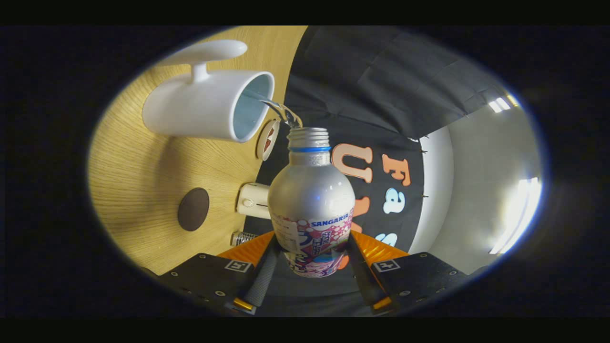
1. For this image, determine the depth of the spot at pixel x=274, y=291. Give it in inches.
27.7 in
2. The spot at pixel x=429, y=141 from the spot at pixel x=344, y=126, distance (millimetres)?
1151 mm
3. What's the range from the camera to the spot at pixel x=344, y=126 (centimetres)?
92.7 cm
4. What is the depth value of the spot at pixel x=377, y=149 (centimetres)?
95.4 cm
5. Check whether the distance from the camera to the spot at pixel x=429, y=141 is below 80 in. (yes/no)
yes
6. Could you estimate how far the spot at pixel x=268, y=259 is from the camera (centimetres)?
9.8 cm
